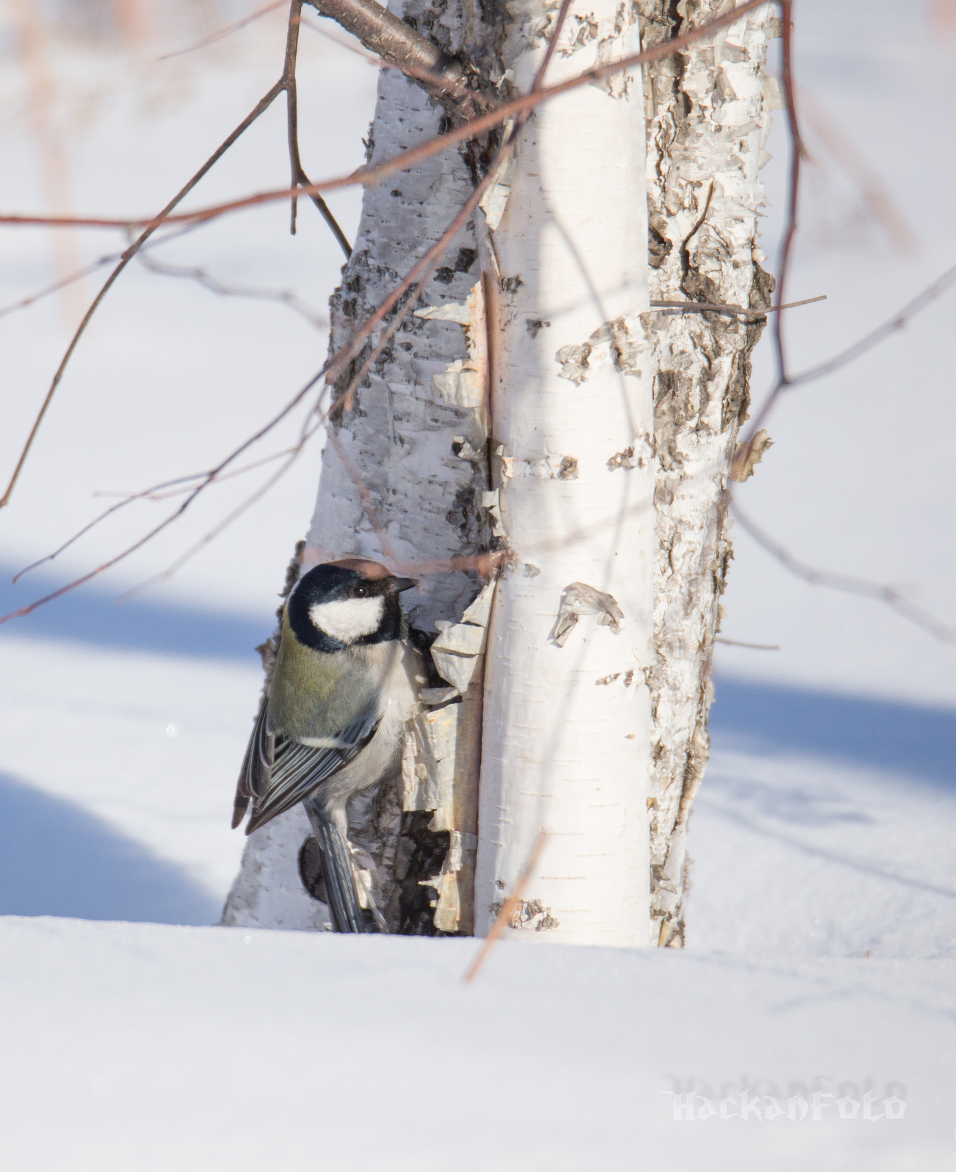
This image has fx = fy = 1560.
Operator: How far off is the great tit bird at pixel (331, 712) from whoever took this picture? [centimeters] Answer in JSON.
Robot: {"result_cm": 49.8}
